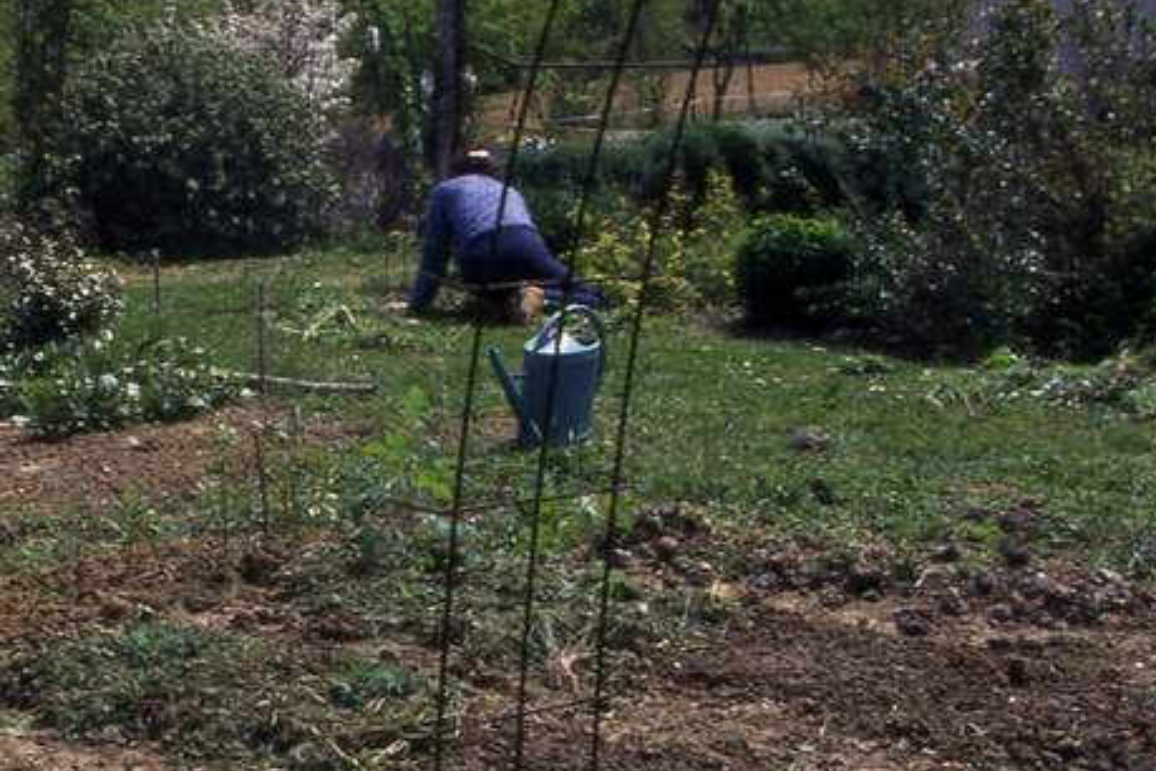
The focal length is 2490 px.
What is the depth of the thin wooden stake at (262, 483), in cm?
907.8
